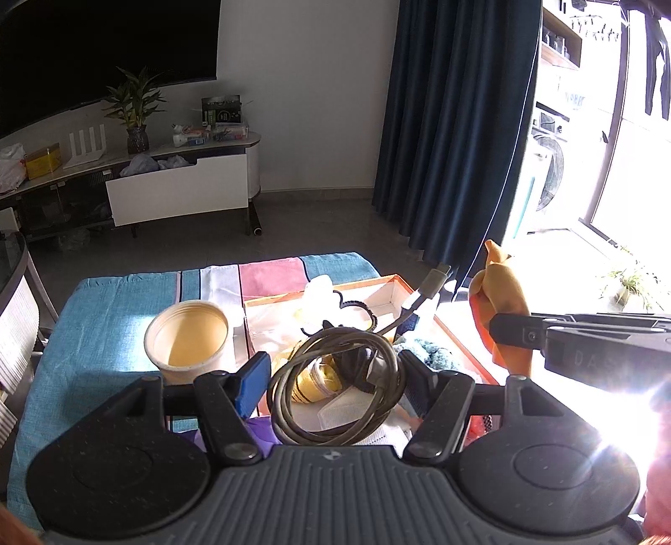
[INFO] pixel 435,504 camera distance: 4.3 cm
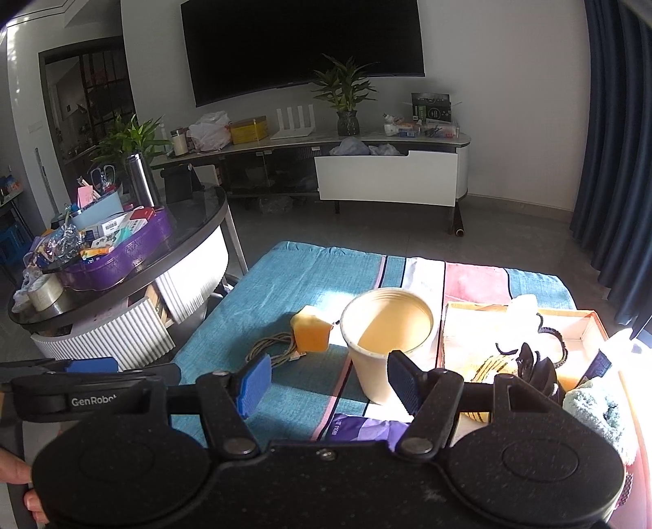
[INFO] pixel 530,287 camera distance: 41.5 cm
